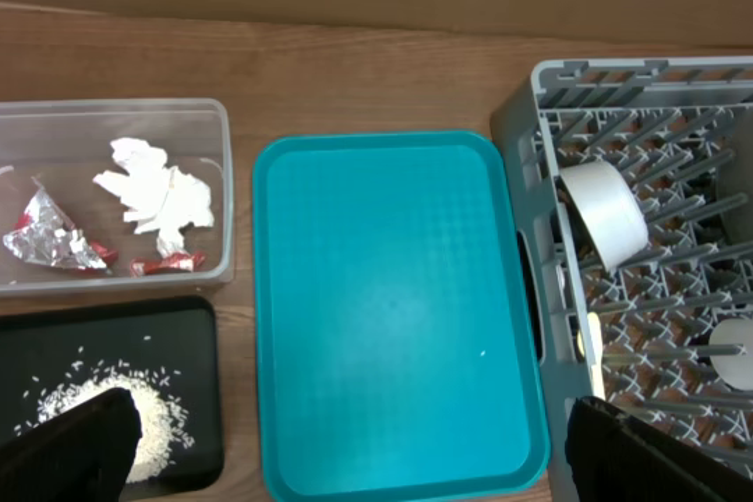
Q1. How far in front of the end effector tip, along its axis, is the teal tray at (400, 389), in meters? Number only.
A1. 0.307

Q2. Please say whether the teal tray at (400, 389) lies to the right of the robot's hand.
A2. yes

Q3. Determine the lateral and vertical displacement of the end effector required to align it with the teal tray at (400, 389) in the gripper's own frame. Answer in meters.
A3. 0.050 to the right / 0.279 down

